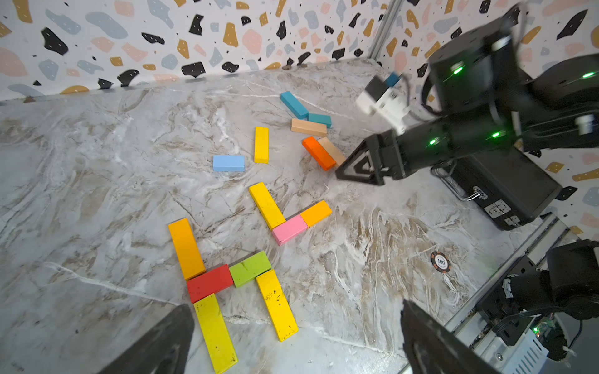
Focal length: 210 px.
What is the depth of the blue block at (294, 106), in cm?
55.2
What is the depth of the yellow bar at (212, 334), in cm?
26.2
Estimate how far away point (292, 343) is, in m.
0.30
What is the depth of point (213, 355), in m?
0.27
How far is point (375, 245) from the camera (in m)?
0.41
